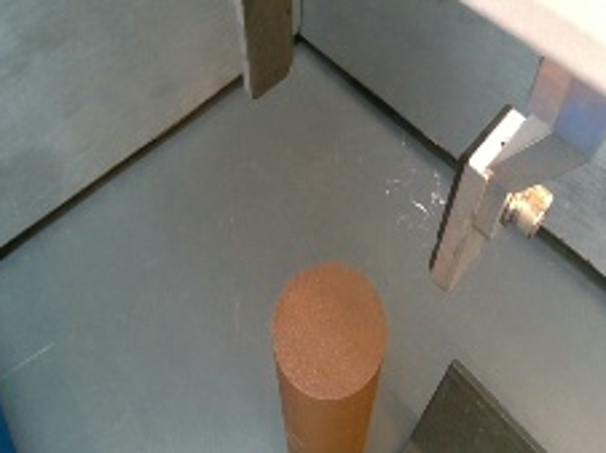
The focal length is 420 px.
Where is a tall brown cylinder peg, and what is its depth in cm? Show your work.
Location: (328, 322)
Opposite edges: (280, 380), (376, 380)
Apparent size = 376 - 280 = 96 px
Real size: about 3.2 cm
Depth = focal length * real size / apparent size = 420 * 3.2 / 96 = 14.0 cm
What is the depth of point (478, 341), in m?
0.255
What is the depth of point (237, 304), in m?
0.266
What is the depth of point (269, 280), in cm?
27.5
